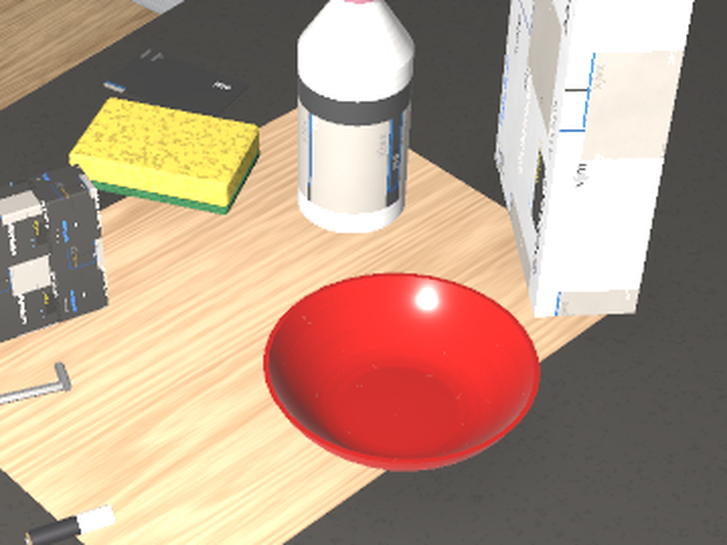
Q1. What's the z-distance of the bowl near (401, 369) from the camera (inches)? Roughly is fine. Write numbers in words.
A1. Thirty-seven inches.

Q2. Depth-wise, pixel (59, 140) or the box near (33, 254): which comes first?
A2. The box near (33, 254).

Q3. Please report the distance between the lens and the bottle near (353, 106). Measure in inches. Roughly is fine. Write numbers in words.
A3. Thirty-nine inches.

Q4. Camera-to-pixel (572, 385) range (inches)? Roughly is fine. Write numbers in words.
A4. Thirty-seven inches.

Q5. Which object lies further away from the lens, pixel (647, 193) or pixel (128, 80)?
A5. Pixel (128, 80).

